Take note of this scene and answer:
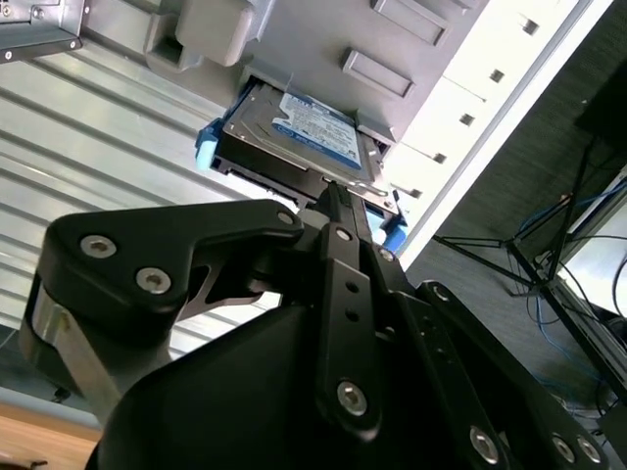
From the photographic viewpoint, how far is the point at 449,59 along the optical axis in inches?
11.83

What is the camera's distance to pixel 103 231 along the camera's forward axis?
0.255 ft

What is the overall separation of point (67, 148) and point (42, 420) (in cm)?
71.4

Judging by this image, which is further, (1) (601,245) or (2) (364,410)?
(1) (601,245)

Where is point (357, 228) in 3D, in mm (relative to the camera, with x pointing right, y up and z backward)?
(15, 1, -133)

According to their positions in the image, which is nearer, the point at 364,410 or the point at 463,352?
the point at 364,410

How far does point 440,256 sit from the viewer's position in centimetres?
137.7

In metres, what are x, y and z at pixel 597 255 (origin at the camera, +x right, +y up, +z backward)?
(0.891, -0.070, -1.200)

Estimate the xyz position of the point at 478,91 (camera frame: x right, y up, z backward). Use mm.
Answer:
(138, 117, -320)

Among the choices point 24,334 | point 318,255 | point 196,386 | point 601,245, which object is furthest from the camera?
point 601,245

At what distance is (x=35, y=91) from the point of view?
32.9 centimetres

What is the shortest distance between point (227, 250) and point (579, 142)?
1.36 metres

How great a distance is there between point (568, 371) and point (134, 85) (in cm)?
197.5

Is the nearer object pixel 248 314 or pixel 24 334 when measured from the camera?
pixel 24 334

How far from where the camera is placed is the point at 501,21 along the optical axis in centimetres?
29.2

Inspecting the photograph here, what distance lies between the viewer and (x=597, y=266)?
122.7cm

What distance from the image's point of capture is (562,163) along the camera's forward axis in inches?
46.66

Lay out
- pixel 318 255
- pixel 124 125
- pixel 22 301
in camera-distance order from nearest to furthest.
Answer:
pixel 318 255 → pixel 124 125 → pixel 22 301

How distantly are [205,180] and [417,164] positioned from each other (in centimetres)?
19.9

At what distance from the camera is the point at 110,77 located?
1.055 ft

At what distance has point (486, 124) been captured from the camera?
33.4 cm

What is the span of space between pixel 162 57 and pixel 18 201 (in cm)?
23.6

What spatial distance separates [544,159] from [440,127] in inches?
41.01
